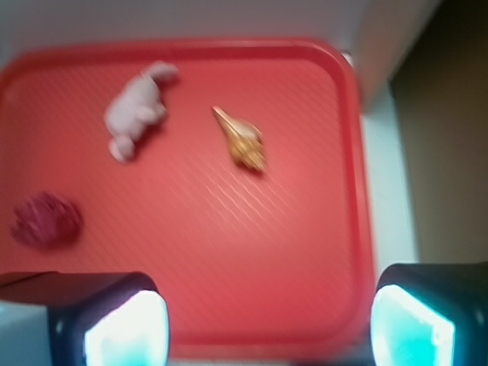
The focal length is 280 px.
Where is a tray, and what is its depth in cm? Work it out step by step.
Location: (257, 259)
Edges: (186, 40), (186, 357)
Size in the image = 357 - 40 = 317 px
Real size ≈ 32.1 cm
Depth = focal length · real size / size in the image = 280 · 32.1 / 317 = 28.4 cm
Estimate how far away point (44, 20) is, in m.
0.28
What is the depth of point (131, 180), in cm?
28.2
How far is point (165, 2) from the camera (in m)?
0.27
